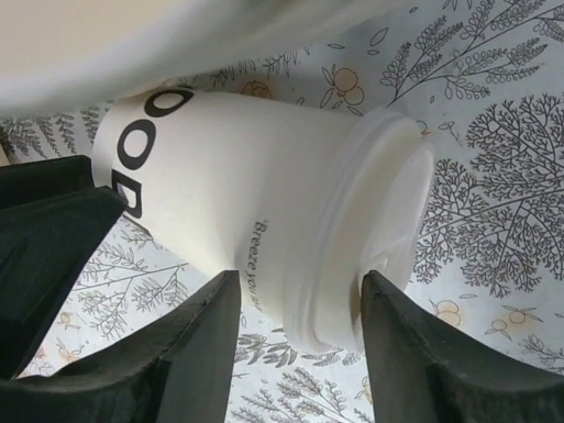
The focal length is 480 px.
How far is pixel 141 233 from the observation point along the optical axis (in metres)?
0.284

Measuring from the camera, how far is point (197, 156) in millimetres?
162

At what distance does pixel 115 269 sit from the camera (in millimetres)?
305

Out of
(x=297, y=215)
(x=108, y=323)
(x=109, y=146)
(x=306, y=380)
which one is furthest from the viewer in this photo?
(x=108, y=323)

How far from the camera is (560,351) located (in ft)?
0.682

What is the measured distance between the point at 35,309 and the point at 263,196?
100mm

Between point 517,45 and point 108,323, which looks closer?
point 517,45

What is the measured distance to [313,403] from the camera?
0.282 m

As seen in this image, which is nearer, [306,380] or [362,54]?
[362,54]

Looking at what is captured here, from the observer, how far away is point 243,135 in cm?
15.8

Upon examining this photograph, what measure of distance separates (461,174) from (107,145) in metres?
0.143

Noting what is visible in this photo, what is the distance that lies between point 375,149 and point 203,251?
0.067 metres

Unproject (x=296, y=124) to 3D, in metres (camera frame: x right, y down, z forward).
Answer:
(0.005, -0.028, 0.155)

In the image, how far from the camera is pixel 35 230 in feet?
0.546

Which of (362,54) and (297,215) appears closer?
(297,215)

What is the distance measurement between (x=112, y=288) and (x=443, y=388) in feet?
0.926

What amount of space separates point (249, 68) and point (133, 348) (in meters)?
0.157

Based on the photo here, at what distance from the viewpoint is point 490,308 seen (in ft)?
0.700

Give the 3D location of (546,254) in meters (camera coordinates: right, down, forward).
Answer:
(0.111, 0.018, 0.194)

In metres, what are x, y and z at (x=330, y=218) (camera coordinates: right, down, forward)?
(0.014, 0.002, 0.135)

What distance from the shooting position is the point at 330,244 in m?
0.137

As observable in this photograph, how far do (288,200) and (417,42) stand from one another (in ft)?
0.299

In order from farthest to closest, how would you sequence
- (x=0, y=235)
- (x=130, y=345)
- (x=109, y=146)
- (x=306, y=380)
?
(x=306, y=380) > (x=109, y=146) > (x=0, y=235) > (x=130, y=345)
